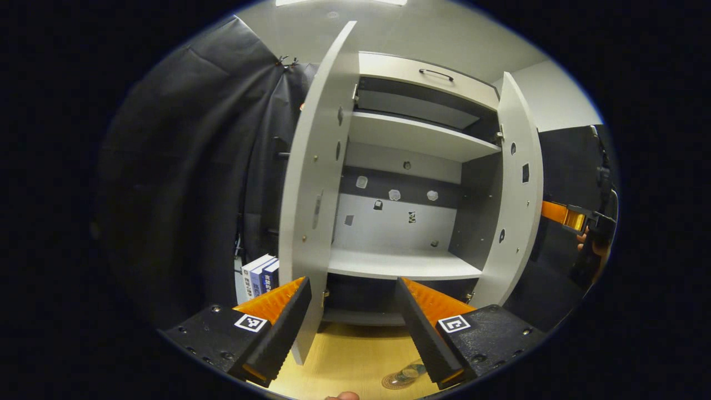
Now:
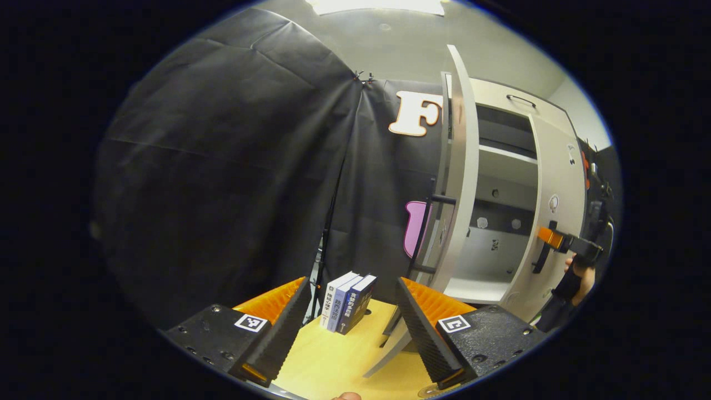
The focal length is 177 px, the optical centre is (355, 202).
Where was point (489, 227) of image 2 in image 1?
[403, 199]
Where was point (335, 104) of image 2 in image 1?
[249, 88]
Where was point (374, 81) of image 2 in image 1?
[296, 65]
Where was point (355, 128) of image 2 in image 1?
[268, 110]
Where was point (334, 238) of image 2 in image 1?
[249, 222]
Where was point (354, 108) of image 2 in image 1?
[269, 91]
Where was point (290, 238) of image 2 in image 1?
[206, 225]
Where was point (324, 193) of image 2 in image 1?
[233, 176]
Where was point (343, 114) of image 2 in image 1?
[256, 98]
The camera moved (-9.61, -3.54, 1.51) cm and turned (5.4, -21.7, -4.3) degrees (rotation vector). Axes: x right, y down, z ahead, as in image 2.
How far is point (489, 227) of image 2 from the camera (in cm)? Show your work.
Match in image 1: (403, 199)
Lens distortion: too large to triangulate
Depth by eye ≈ 52.3 cm
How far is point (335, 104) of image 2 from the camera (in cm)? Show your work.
Match in image 1: (249, 88)
Lens distortion: too large to triangulate
Depth by eye ≈ 60.6 cm
